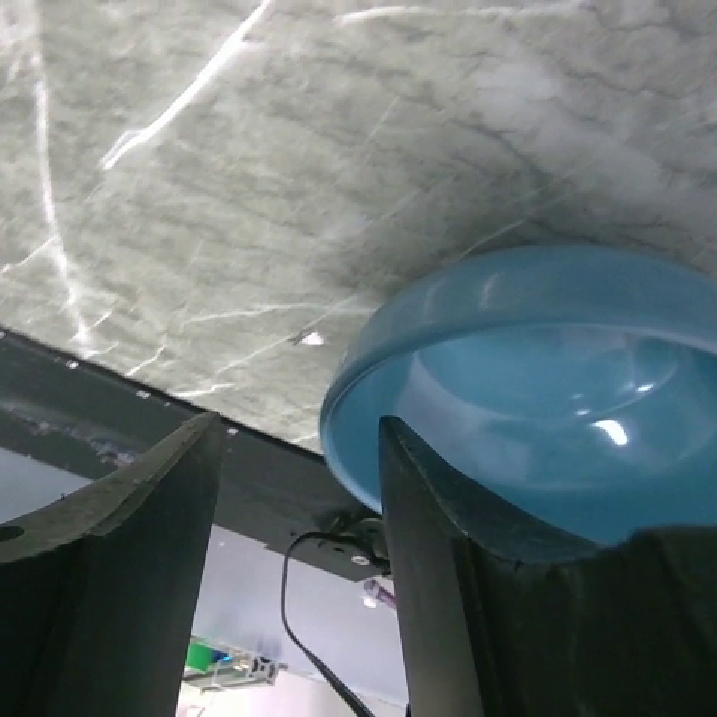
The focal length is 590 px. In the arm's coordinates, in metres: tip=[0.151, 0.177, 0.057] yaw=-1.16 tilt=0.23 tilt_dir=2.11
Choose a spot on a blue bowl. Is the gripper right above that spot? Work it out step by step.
Blue bowl: pixel (599, 384)
Going straight down, the gripper lands at: (337, 293)
Offset right in the picture ≈ 0.082 m
Offset up in the picture ≈ -0.017 m
Picture right, in the arm's axes = (cos(yaw), sin(yaw)) = (cos(-1.16), sin(-1.16)) = (0.399, -0.917)
Picture up, in the arm's axes = (-sin(yaw), cos(yaw)) = (0.917, 0.399)
Move = offset right × picture right + offset up × picture up = 0.082 × (0.399, -0.917) + (-0.017) × (0.917, 0.399) = (0.017, -0.082) m
Goal = tip + move = (0.151, 0.177) + (0.017, -0.082) = (0.168, 0.095) m
Length of the move = √(0.017² + (-0.082)²) = 0.084 m
Lined up (within 0.02 m)? 0.084 ≥ 0.02, so no
